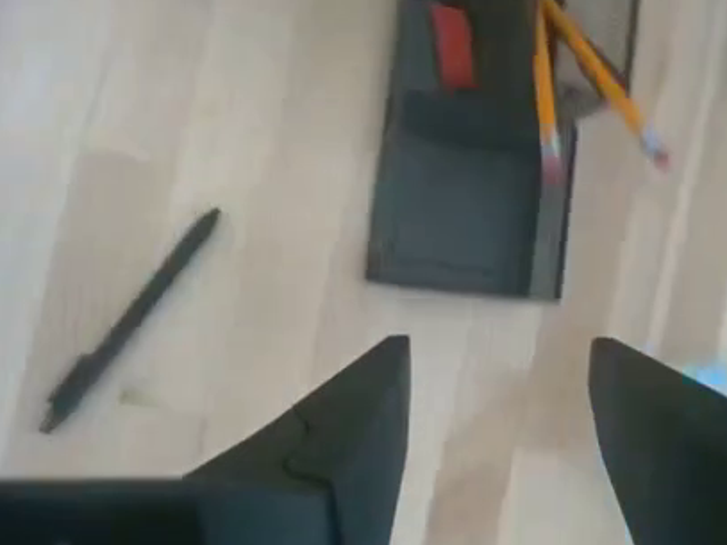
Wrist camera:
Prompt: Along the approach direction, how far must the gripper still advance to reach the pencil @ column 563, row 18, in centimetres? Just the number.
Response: 30.1

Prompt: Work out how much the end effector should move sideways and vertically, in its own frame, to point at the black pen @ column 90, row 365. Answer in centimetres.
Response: left 20.3 / down 9.6

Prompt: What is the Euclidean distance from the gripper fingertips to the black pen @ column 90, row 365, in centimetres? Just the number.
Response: 28.5

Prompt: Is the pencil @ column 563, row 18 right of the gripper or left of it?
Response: right

